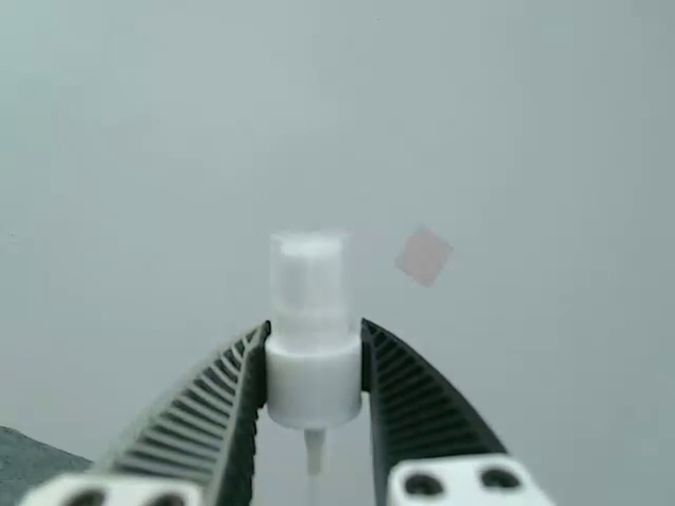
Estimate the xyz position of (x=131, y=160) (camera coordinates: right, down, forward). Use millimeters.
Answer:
(-212, -100, 494)

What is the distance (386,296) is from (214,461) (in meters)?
0.488

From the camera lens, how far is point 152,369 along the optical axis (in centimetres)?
52.6

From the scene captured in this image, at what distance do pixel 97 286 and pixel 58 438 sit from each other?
0.150m

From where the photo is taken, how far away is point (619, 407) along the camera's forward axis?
63.1cm

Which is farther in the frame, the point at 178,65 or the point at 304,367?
the point at 178,65

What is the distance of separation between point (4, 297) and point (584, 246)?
0.665m

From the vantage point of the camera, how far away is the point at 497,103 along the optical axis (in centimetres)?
56.0

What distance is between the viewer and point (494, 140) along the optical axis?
1.846 ft

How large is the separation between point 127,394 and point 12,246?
0.642 feet

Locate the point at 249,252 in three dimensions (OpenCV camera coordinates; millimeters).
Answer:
(-96, -6, 521)

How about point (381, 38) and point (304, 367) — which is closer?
point (304, 367)

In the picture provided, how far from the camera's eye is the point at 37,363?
507mm

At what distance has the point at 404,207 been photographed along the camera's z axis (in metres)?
0.554

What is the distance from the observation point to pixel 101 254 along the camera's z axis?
497mm

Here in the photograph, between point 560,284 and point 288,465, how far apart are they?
0.403 metres

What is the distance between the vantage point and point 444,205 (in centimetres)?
56.2

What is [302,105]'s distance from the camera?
1.700 feet

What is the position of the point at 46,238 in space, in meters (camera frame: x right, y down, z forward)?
(-0.296, -0.019, 0.487)

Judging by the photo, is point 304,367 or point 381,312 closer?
point 304,367

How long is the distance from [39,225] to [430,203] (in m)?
0.421
